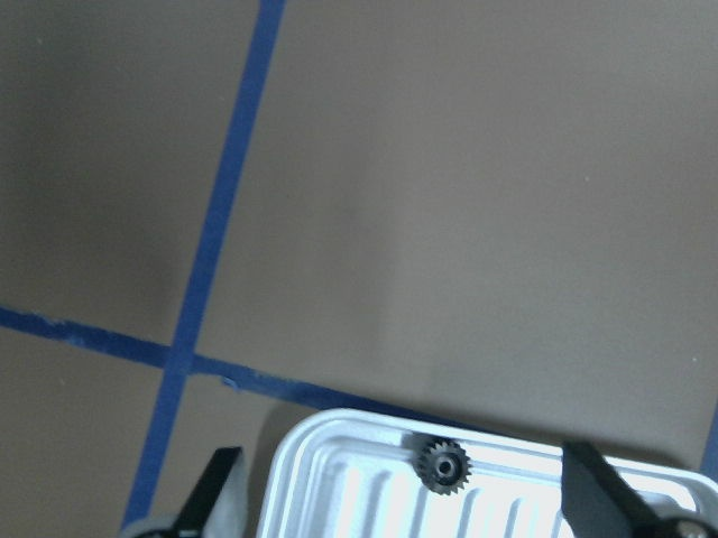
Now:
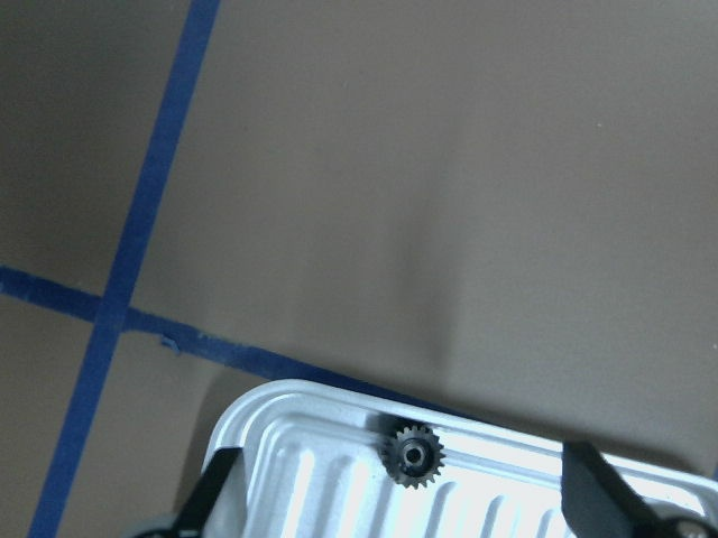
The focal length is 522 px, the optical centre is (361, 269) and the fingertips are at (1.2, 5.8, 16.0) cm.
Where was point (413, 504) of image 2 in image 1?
[445, 509]
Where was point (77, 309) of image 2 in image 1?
[149, 358]
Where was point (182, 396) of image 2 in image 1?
[242, 427]
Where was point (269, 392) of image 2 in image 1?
[319, 420]
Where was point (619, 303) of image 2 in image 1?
[611, 327]
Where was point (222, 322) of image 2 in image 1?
[274, 362]
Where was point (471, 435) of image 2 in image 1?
[493, 447]
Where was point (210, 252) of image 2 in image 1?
[261, 303]
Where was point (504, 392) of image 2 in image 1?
[517, 408]
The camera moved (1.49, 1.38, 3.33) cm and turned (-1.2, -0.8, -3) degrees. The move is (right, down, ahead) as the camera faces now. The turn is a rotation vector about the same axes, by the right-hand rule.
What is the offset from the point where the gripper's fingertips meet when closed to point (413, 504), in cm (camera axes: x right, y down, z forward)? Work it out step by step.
Same point in image 1: (445, 509)
Lens distortion: small
With the camera's turn undone = (445, 509) rotated by (1.2, 0.8, 3) degrees = (439, 501)
Parallax in x = 439 - 413 = 26 px
Pixels from centre = 439 - 361 = 78 px
Depth = (focal length * move right - pixels from centre * move ahead) / parallax = (522 * 1.49 - 78 * 3.33) / 26 = (777.78 - 259.74) / 26 = 518.04 / 26 = 19.9 cm
Right of the camera = (x - centre x) * depth / focal length = (413 - 361) * 19.9 / 522 = 2.0 cm
Down from the camera = (y - centre y) * depth / focal length = (504 - 269) * 19.9 / 522 = 9.0 cm
From the fingertips = (right, down, depth) - fingertips = (2.0, 9.0, 19.9) - (1.2, 5.8, 16.0) = (0.8, 3.2, 3.9) cm
If I closed now, would that point be between the fingertips? no
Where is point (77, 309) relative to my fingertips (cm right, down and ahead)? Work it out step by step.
Same point in image 1: (149, 358)
Lens distortion: small
With the camera's turn undone = (149, 358) rotated by (1.2, 0.8, 3) degrees = (154, 335)
Parallax in x = 154 - 77 = 77 px
Pixels from centre = 154 - 361 = -207 px
Depth = (focal length * move right - pixels from centre * move ahead) / parallax = (522 * 1.49 - (-207) * 3.33) / 77 = (777.78 - (-689.31)) / 77 = 1467.09 / 77 = 19.1 cm
Right of the camera = (x - centre x) * depth / focal length = (77 - 361) * 19.1 / 522 = -10.4 cm
Down from the camera = (y - centre y) * depth / focal length = (309 - 269) * 19.1 / 522 = 1.5 cm
From the fingertips = (right, down, depth) - fingertips = (-10.4, 1.5, 19.1) - (1.2, 5.8, 16.0) = (-11.6, -4.3, 3.1) cm
If I closed now, would that point be between the fingertips? no
